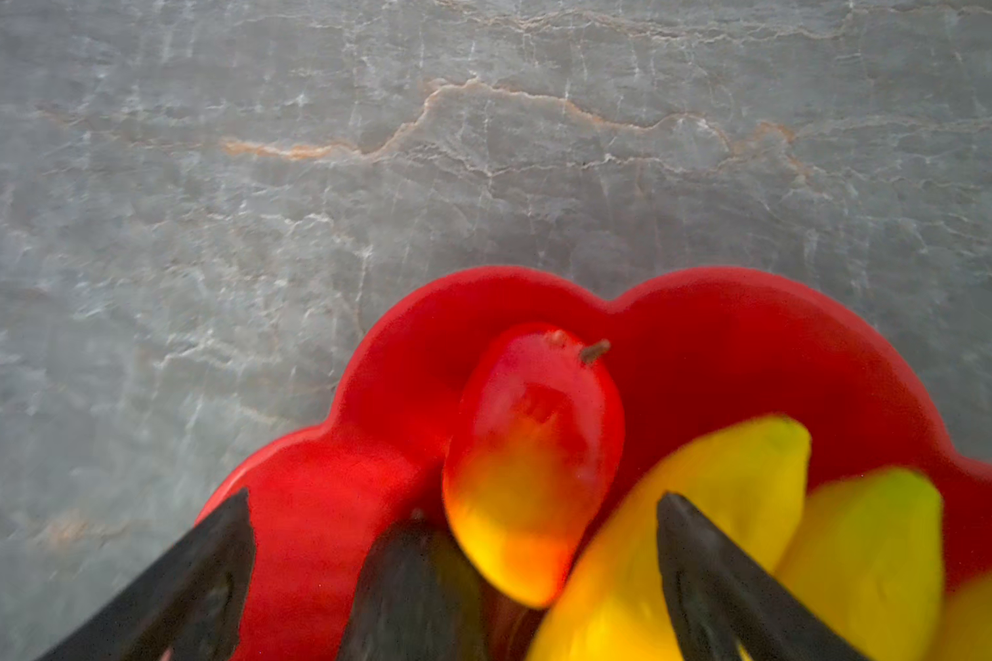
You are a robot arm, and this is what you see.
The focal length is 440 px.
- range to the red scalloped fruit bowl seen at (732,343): 12.7 centimetres
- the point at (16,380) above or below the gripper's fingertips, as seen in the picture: above
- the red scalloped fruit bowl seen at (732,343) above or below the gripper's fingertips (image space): above
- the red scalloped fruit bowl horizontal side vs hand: right
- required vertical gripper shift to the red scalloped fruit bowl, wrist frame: 1.3 centimetres up
